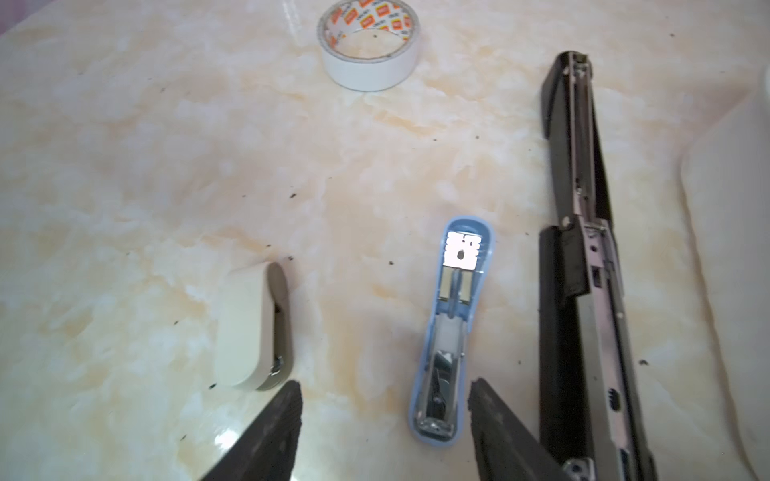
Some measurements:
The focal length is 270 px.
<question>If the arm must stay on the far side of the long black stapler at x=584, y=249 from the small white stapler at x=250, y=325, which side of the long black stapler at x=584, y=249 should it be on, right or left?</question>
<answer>Right</answer>
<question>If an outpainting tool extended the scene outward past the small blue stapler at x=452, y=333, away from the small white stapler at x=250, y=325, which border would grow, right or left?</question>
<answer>Right</answer>
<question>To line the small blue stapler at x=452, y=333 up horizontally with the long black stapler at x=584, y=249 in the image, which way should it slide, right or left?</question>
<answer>Right</answer>
